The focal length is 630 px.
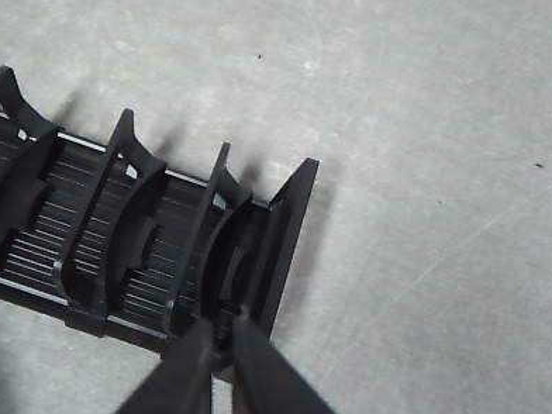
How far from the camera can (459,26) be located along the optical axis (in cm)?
53.8

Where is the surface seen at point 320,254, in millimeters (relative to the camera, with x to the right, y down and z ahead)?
(29, 31, 423)

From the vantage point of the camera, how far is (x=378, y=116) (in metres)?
0.481

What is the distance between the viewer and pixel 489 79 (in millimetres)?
519

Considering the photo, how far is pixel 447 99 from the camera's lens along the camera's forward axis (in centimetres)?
50.2

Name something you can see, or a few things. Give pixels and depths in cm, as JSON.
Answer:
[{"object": "rack", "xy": [28, 206], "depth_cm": 36.7}]

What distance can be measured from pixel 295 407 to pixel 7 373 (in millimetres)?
310

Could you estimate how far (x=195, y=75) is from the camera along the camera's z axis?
0.460 m

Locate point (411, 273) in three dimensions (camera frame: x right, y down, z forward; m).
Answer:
(0.089, 0.044, 0.431)

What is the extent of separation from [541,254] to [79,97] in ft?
1.109

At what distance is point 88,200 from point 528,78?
37.2 centimetres

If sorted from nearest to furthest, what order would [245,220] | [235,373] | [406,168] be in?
[235,373] → [245,220] → [406,168]

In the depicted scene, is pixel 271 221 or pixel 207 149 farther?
pixel 207 149

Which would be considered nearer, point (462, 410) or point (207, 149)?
point (462, 410)

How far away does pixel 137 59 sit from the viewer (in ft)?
1.491

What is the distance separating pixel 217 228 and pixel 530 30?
34.1cm

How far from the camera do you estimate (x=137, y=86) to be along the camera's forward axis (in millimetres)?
444

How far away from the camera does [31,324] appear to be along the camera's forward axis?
0.362 m
